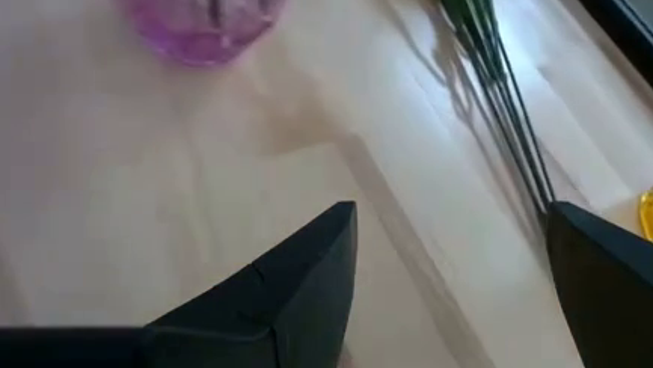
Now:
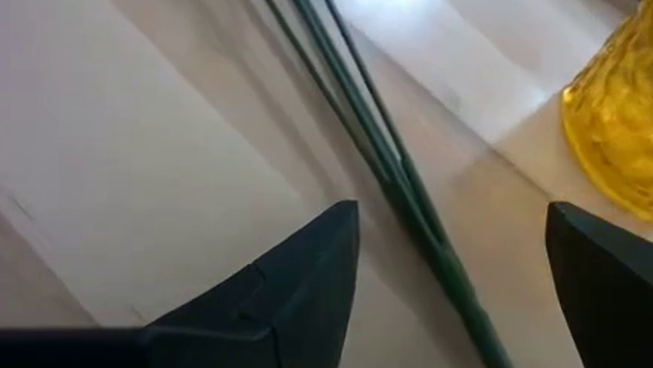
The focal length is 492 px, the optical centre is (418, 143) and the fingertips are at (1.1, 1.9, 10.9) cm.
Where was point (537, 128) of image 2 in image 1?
[625, 211]
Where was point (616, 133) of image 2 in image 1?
out of view
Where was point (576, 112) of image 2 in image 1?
[649, 207]
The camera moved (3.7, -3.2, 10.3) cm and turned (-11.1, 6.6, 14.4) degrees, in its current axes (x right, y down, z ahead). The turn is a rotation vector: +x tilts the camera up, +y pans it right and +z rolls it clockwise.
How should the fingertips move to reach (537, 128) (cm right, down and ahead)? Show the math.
In image 1: (625, 211)
Lens distortion: small
With the camera's turn undone = (625, 211) rotated by (11.1, -6.6, -14.4) degrees = (560, 71)
Shift in y = 71 − 128 = -57 px
Pixels from centre = 71 − 143 = -72 px
Depth = (focal length × move down − pixels from centre × move ahead) / shift = (492 × (-3.2) − (-72) × 10.3) / (-57) = (-1574.4 − (-741.6)) / (-57) = -832.8 / (-57) = 14.6 cm
Right of the camera = (x − centre x) × depth / focal length = (537 − 418) × 14.6 / 492 = 3.5 cm
Down from the camera = (y − centre y) × depth / focal length = (128 − 143) × 14.6 / 492 = -0.4 cm
Offset = (right, down, depth) − fingertips = (3.5, -0.4, 14.6) − (1.1, 1.9, 10.9) = (2.4, -2.3, 3.7) cm
If I closed now, would that point be between the fingertips? no
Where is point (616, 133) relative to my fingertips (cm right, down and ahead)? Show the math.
In image 1: out of view, so can't triangulate
Depth by eye ≈ 13.6 cm
Right of the camera = (x − centre x) × depth / focal length = (616 − 418) × 13.6 / 492 = 5.5 cm
Down from the camera = (y − centre y) × depth / focal length = (133 − 143) × 13.6 / 492 = -0.3 cm
Offset = (right, down, depth) − fingertips = (5.5, -0.3, 13.6) − (1.1, 1.9, 10.9) = (4.4, -2.2, 2.7) cm
If I closed now, would that point be between the fingertips? no
